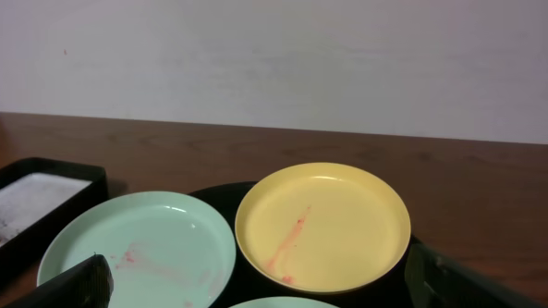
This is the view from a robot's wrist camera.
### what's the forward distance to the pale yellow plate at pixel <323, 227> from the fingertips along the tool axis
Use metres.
0.203 metres more.

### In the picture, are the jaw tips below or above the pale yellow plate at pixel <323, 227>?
The jaw tips appear below the pale yellow plate at pixel <323, 227> in the picture.

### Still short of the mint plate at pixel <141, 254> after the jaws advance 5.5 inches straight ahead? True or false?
True

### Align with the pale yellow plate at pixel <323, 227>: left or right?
The pale yellow plate at pixel <323, 227>? right.

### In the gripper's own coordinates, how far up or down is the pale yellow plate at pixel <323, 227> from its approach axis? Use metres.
Move 0.129 metres down.

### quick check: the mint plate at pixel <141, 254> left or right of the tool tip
Hmm, left.

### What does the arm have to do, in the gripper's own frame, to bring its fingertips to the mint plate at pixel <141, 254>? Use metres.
The gripper should go 0.116 metres left, 0.148 metres down and 0.178 metres forward.

